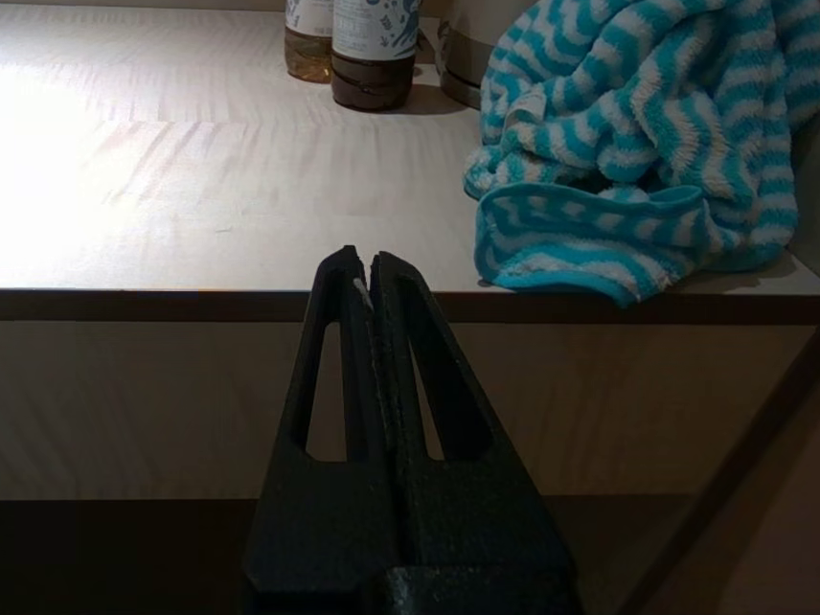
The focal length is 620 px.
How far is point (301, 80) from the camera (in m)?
0.524
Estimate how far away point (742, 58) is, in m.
0.300
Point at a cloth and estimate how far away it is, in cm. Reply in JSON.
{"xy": [659, 79], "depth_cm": 30.3}
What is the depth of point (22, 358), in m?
0.310
